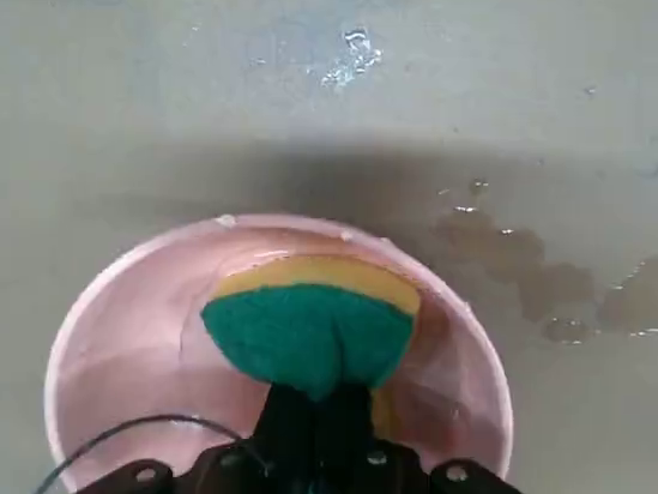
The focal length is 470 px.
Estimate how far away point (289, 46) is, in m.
0.154
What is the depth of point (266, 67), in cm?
15.7
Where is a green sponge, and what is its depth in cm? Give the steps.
Position in the image: (303, 330)
Endpoints: (285, 384), (330, 257)
Size in pixels = √((330 - 285)² + (384 - 257)²) = 135 px
Actual size ≈ 4.0 cm
Distance = focal length · actual size / size in pixels = 470 · 4.0 / 135 = 13.9 cm
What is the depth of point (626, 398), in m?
0.188
